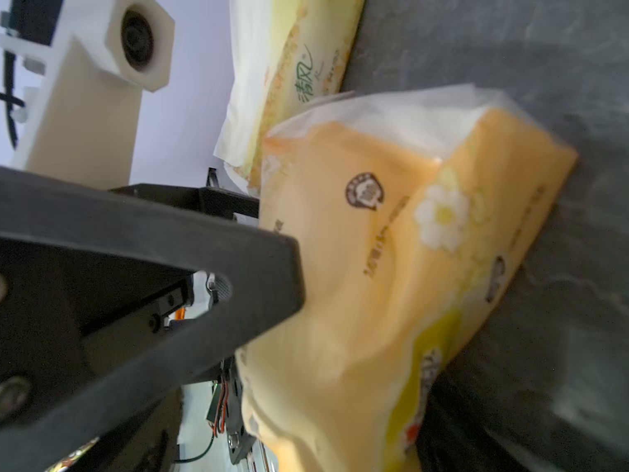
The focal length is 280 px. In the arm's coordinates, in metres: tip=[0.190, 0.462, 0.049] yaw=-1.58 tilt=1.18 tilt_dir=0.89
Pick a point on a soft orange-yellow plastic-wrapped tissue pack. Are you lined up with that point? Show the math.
Soft orange-yellow plastic-wrapped tissue pack: at (397, 241)
Going straight down, the gripper lands at: (294, 400)
Gap right in the image ≈ 0.047 m
Gap up in the image ≈ 0.044 m
Image right, in the arm's axes = (cos(yaw), sin(yaw)) = (cos(-1.58), sin(-1.58)) = (-0.009, -1.000)
Image up, in the arm's axes = (-sin(yaw), cos(yaw)) = (1.000, -0.009)
Move = gap right × image right + gap up × image up = 0.047 × (-0.009, -1.000) + 0.044 × (1.000, -0.009) = (0.044, -0.047) m
Goal = tip + move = (0.190, 0.462) + (0.044, -0.047) = (0.234, 0.415) m
Length of the move = √(0.044² + (-0.047)²) = 0.064 m
Lined up (within 0.02 m)? 0.064 ≥ 0.02, so no
